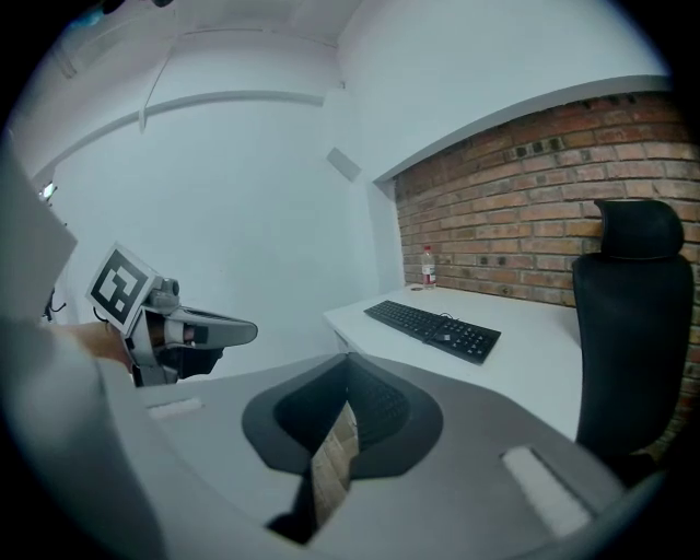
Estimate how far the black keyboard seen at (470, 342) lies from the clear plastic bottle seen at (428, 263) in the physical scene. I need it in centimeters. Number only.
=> 52.8
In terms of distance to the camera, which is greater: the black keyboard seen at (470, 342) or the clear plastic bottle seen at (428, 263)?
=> clear plastic bottle
